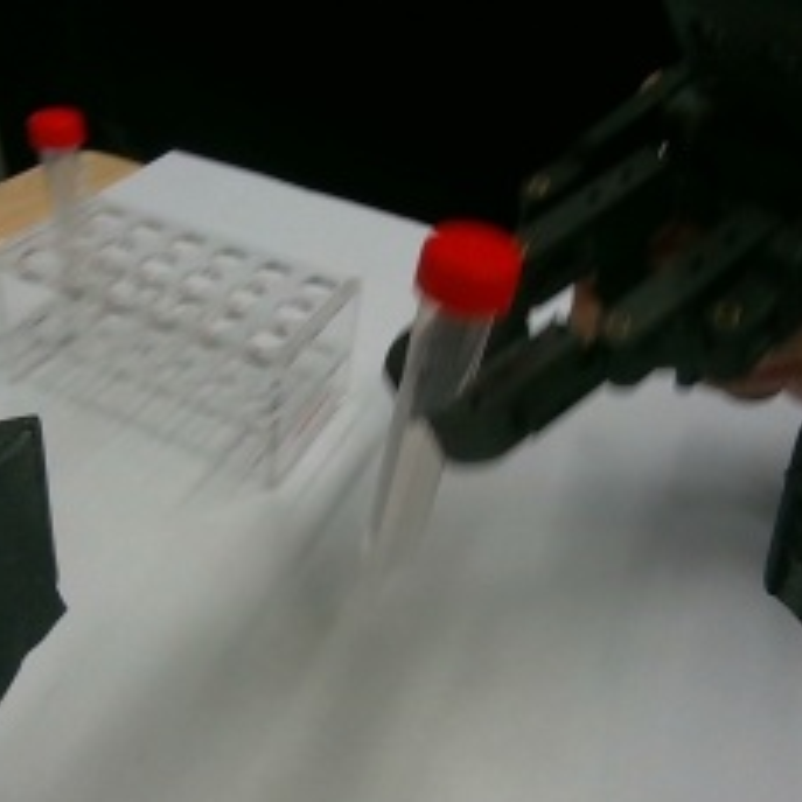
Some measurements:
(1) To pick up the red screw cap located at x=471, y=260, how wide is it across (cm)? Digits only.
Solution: 2.1
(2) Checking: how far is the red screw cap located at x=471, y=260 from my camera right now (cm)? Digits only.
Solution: 15.5
